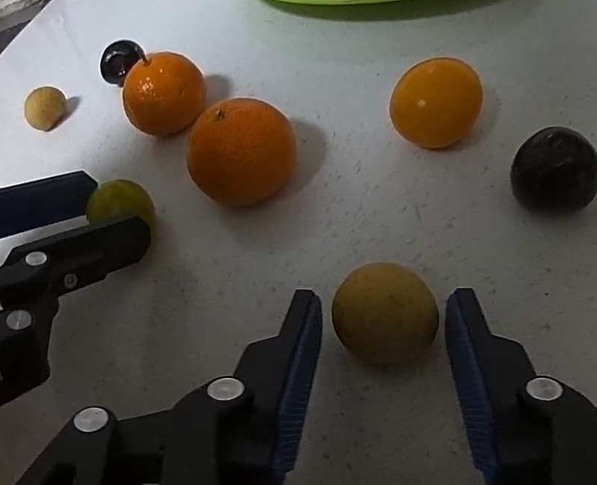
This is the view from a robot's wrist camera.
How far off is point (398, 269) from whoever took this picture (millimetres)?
The range from the camera to point (398, 269) is 118 millimetres.
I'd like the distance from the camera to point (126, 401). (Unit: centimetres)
The range from the camera to point (126, 401) is 14.3 centimetres.
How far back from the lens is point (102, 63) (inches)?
The camera is separated from point (102, 63) by 9.3 inches.
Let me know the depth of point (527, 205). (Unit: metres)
The estimated depth of point (527, 205) from the camera is 0.136 metres.
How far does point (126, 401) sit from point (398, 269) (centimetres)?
In the real scene, point (398, 269) and point (126, 401) are separated by 10.1 centimetres, point to point.
